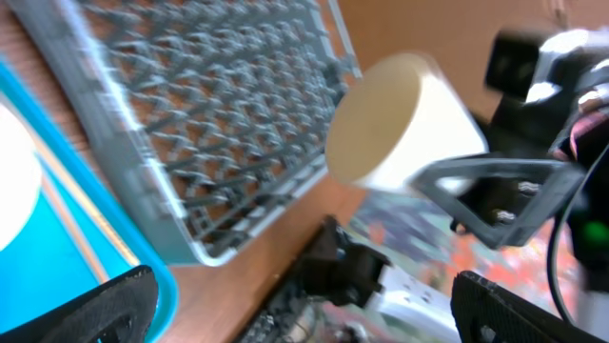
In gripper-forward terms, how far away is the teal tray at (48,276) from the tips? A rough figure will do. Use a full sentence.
The fingertips would draw even with the teal tray at (48,276) after a forward move of 15 centimeters.
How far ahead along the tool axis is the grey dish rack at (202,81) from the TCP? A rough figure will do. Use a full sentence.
The along-axis distance from the fingertips to the grey dish rack at (202,81) works out to 40 centimeters.
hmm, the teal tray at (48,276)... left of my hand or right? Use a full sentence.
Relative to the gripper, the teal tray at (48,276) is on the left.
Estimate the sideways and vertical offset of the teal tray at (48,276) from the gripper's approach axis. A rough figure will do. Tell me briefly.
Shift 25 centimeters to the left and 15 centimeters down.
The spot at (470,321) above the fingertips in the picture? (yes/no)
No.
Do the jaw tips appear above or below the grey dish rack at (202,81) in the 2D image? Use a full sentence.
The jaw tips appear below the grey dish rack at (202,81) in the 2D image.
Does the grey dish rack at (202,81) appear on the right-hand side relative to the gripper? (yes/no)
no
